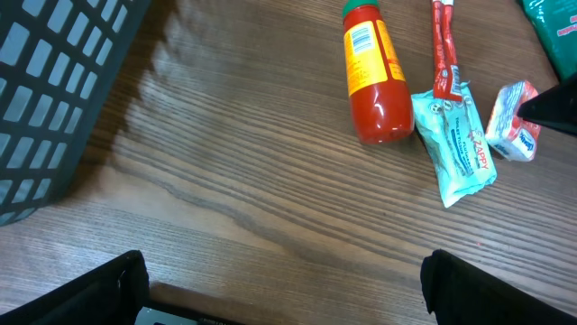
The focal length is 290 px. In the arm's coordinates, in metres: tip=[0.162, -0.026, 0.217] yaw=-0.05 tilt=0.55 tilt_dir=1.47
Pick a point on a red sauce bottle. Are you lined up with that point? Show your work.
Red sauce bottle: at (381, 104)
Where the gripper would land: (280, 213)
Offset right in the image ~ 0.097 m
Offset up in the image ~ 0.110 m
Image right, in the arm's axes = (cos(yaw), sin(yaw)) = (cos(-0.05), sin(-0.05)) = (0.999, -0.050)
Image up, in the arm's axes = (-sin(yaw), cos(yaw)) = (0.050, 0.999)
Move = offset right * image right + offset up * image up = 0.097 * (0.999, -0.050) + 0.110 * (0.050, 0.999) = (0.102, 0.105) m
Goal = tip + move = (0.162, -0.026) + (0.102, 0.105) = (0.264, 0.079) m
Length of the move = sqrt(0.102**2 + 0.105**2) = 0.146 m
Lined up (within 0.02 m)? 0.146 >= 0.02, so no
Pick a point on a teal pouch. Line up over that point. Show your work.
Teal pouch: at (447, 120)
Where the gripper would land: (280, 213)
Offset right in the image ~ 0.178 m
Offset up in the image ~ 0.102 m
Image right, in the arm's axes = (cos(yaw), sin(yaw)) = (cos(-0.05), sin(-0.05)) = (0.999, -0.050)
Image up, in the arm's axes = (-sin(yaw), cos(yaw)) = (0.050, 0.999)
Move = offset right * image right + offset up * image up = 0.178 * (0.999, -0.050) + 0.102 * (0.050, 0.999) = (0.183, 0.093) m
Goal = tip + move = (0.162, -0.026) + (0.183, 0.093) = (0.345, 0.067) m
Length of the move = sqrt(0.183**2 + 0.093**2) = 0.205 m
Lined up before moving (within 0.02 m)? 0.205 >= 0.02, so no
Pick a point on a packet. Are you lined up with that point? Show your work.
Packet: at (511, 135)
Where the gripper would land: (280, 213)
Offset right in the image ~ 0.235 m
Offset up in the image ~ 0.083 m
Image right, in the arm's axes = (cos(yaw), sin(yaw)) = (cos(-0.05), sin(-0.05)) = (0.999, -0.050)
Image up, in the arm's axes = (-sin(yaw), cos(yaw)) = (0.050, 0.999)
Move = offset right * image right + offset up * image up = 0.235 * (0.999, -0.050) + 0.083 * (0.050, 0.999) = (0.239, 0.071) m
Goal = tip + move = (0.162, -0.026) + (0.239, 0.071) = (0.401, 0.045) m
Length of the move = sqrt(0.239**2 + 0.071**2) = 0.249 m
Lined up (within 0.02 m)? 0.249 >= 0.02, so no
